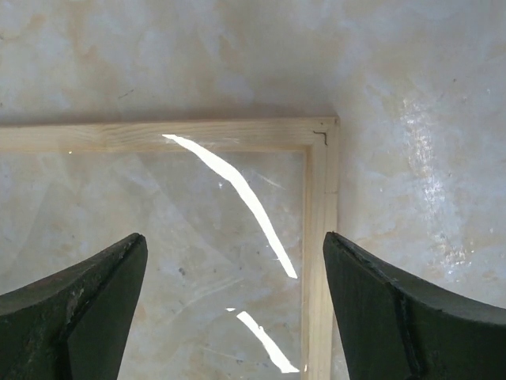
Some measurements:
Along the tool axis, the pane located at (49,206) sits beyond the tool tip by 82 millimetres.
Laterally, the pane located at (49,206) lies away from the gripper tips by 147 millimetres to the left.
